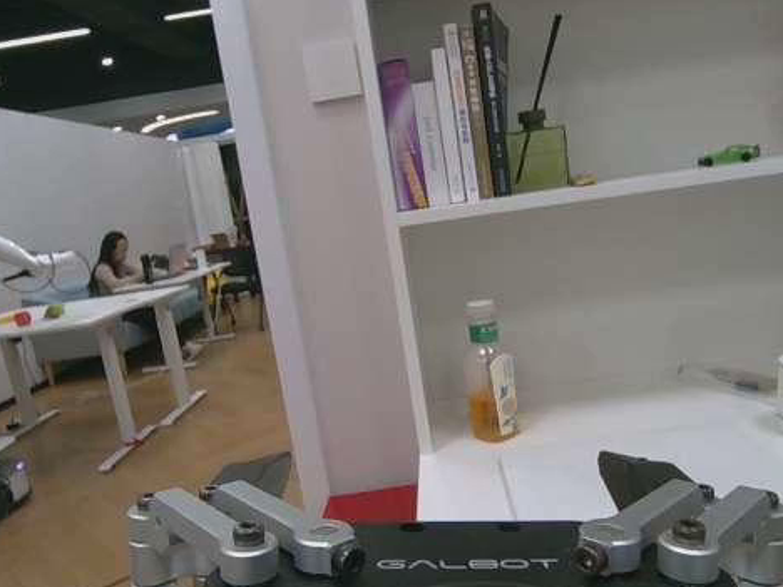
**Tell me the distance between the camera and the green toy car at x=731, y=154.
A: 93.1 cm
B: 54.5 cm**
A

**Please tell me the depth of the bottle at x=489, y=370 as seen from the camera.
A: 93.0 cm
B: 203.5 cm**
A

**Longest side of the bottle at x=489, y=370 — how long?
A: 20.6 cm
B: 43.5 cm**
A

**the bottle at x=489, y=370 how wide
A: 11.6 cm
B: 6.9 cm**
B

